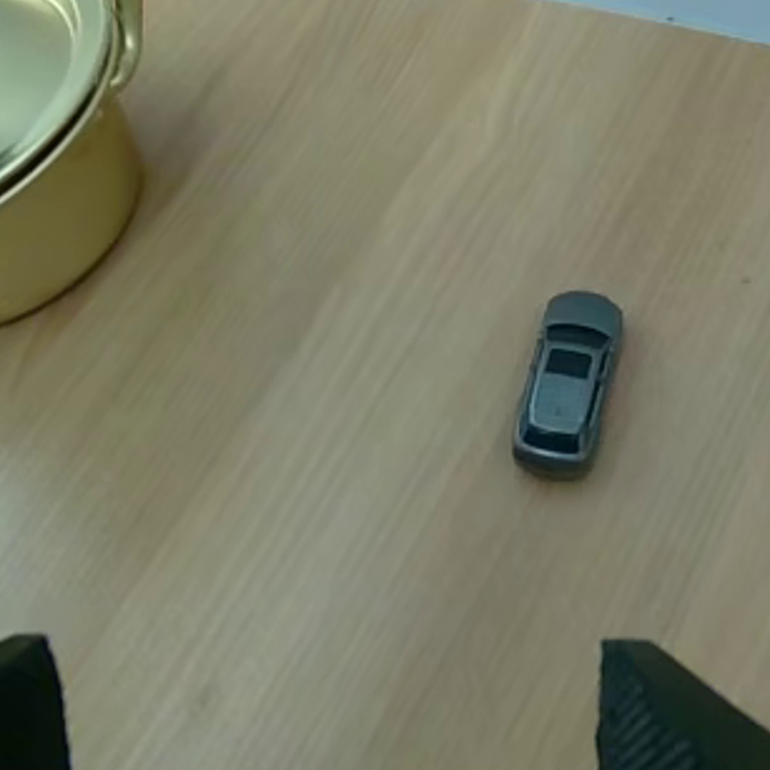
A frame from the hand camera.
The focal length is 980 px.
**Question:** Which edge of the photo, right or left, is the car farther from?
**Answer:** left

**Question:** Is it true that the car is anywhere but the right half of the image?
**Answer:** no

